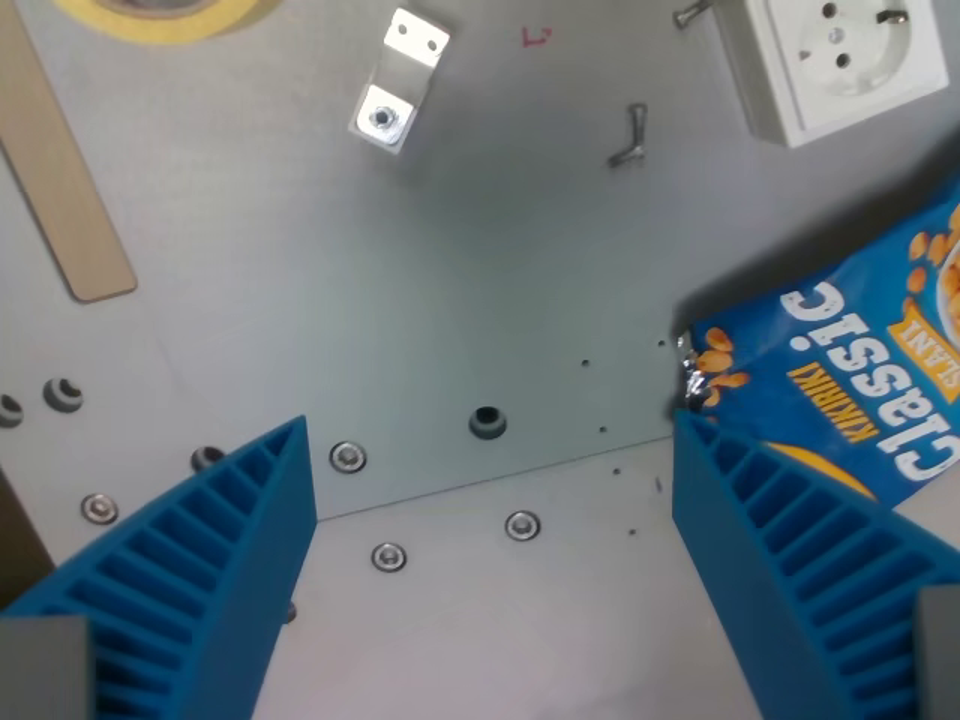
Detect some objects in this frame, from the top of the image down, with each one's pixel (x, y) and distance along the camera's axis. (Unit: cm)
1. metal bracket: [413, 48]; 34.4 cm
2. white power socket: [806, 71]; 33.3 cm
3. metal screw: [638, 113]; 38.0 cm
4. metal screw: [383, 117]; 36.1 cm
5. wooden strip: [47, 161]; 38.5 cm
6. blue peanut snack bag: [849, 371]; 38.5 cm
7. metal screw: [345, 456]; 44.6 cm
8. metal screw: [98, 509]; 45.6 cm
9. metal screw: [524, 525]; 46.1 cm
10. metal screw: [386, 557]; 46.7 cm

